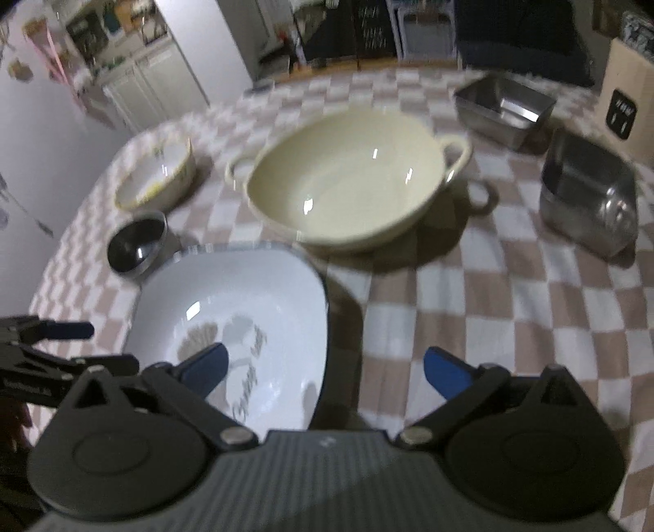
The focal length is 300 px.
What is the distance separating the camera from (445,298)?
219 millimetres

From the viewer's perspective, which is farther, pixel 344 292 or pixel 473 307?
pixel 344 292

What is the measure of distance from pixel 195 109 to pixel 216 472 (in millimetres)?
2710

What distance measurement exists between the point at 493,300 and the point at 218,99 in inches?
95.88

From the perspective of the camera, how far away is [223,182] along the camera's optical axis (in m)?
0.37

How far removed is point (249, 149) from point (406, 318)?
0.33 m

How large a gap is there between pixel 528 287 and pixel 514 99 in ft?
0.96

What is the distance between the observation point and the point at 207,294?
26.5 cm

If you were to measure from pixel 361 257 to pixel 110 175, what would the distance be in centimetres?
62.8

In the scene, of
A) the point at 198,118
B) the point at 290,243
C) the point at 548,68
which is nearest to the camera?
the point at 290,243

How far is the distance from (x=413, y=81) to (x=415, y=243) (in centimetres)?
32.5

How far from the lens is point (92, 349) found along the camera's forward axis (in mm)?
282

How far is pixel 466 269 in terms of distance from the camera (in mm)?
226

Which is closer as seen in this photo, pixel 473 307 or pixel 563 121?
pixel 473 307

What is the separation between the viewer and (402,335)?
21.4 cm

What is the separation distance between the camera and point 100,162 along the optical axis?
2.934ft

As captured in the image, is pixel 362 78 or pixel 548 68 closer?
pixel 362 78

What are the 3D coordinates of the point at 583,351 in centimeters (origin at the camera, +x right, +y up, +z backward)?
(19.4, -5.6, -16.4)

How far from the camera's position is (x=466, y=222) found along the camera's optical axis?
0.25 m

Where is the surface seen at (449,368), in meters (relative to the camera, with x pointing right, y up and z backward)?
(0.045, -0.034, -0.103)

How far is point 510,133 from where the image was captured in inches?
10.10

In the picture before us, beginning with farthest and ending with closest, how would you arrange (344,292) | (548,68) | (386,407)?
(548,68), (344,292), (386,407)

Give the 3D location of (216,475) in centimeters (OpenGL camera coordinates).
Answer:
(-2.0, -3.5, -4.3)
